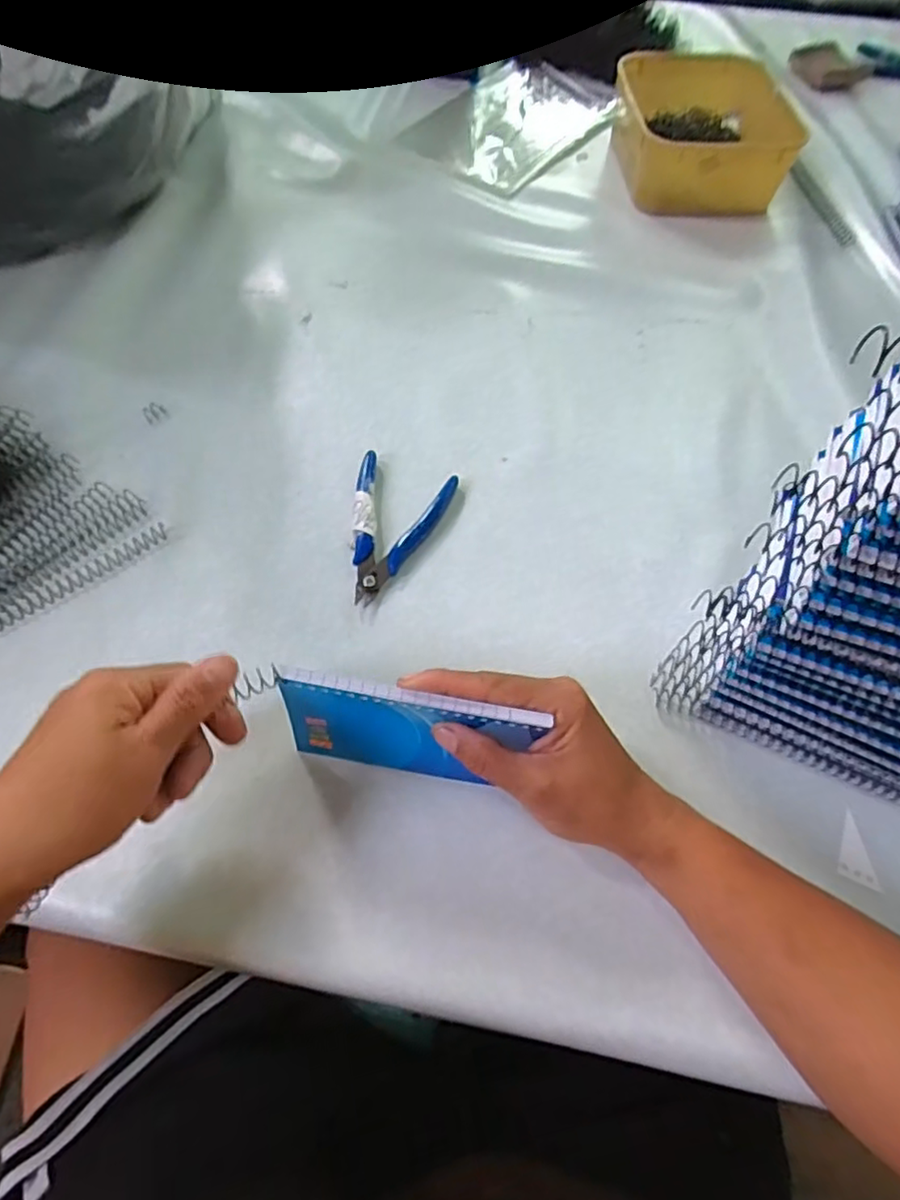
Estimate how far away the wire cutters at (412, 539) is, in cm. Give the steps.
Edges: (457, 476), (356, 605)
Actual size ≈ 11.2 cm
Apparent size = √((457 − 356)² + (605 − 476)²) = 164 px
Focal length ≈ 630 px
Distance from the camera = focal length × actual size / apparent size = 630 × 11.2 / 164 = 43.0 cm
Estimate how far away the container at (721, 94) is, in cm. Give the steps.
Edges: (612, 133), (807, 133)
Actual size ≈ 20.5 cm
Apparent size = 807 − 612 = 195 px
Distance from the camera = focal length × actual size / apparent size = 630 × 20.5 / 195 = 66.2 cm
